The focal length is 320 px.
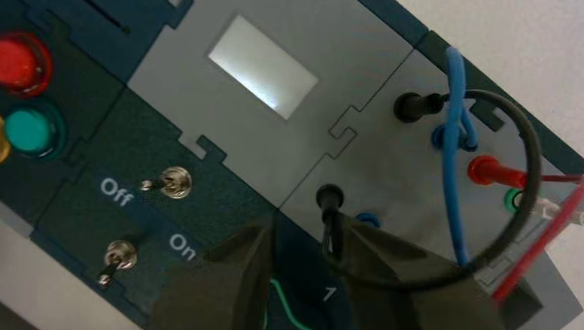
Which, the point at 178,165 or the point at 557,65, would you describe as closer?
the point at 178,165

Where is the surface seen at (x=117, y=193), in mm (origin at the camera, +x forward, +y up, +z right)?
(168, -15, -93)

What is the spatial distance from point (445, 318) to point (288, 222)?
10.0cm

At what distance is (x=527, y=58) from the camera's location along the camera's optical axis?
0.219 metres

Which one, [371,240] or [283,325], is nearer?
[371,240]

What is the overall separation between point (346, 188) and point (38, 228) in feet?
0.566

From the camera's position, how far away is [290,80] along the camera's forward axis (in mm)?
153

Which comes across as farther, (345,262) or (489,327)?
(345,262)

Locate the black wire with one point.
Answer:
(528, 184)

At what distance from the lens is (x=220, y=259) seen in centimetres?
8.9

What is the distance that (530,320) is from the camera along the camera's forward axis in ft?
0.526

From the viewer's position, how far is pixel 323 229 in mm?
160

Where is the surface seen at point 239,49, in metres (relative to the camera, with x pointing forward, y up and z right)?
(0.153, 0.055, -0.025)

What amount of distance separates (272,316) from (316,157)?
0.078 meters

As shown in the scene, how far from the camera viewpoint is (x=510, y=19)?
21.5 centimetres

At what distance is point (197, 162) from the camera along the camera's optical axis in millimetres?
162

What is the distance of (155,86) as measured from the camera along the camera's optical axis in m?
0.158

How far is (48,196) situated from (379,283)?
7.09 inches
